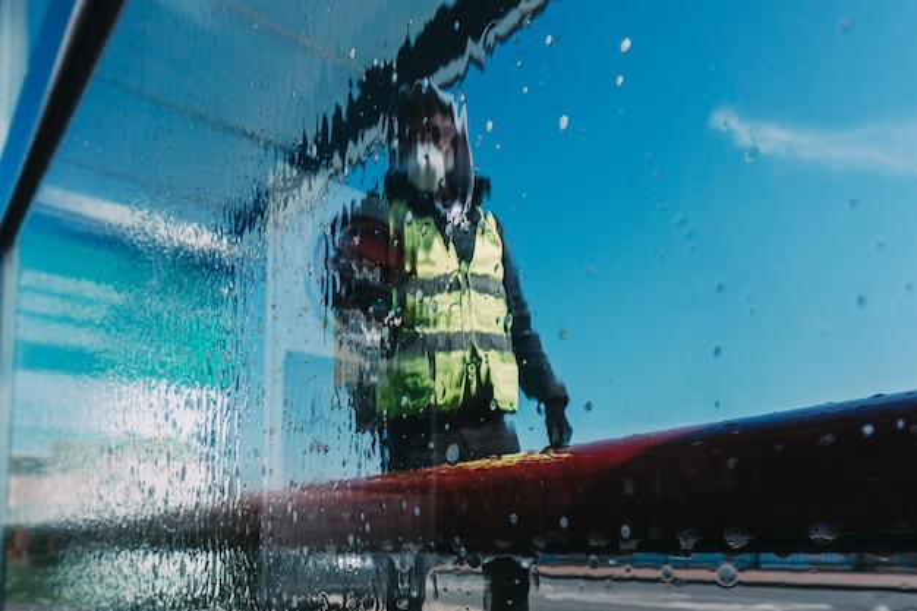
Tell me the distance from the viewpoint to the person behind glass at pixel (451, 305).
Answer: About 325cm.
